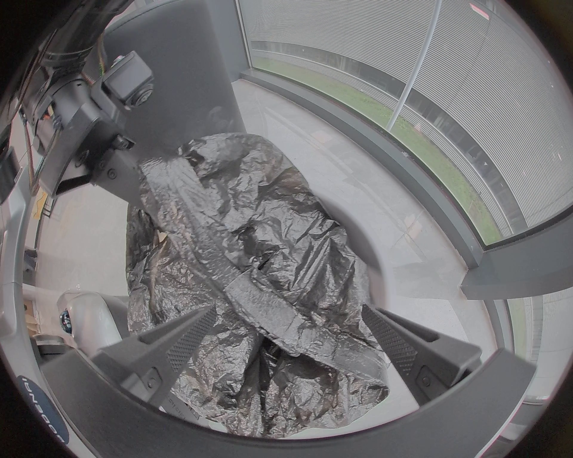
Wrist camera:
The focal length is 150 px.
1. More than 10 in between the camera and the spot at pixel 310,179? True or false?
true
